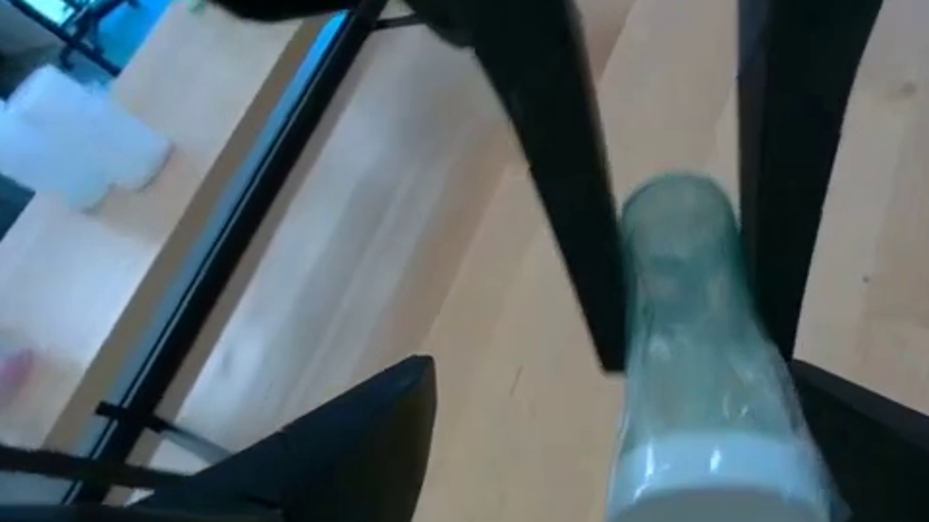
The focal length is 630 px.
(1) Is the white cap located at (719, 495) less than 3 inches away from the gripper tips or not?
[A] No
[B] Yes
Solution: B
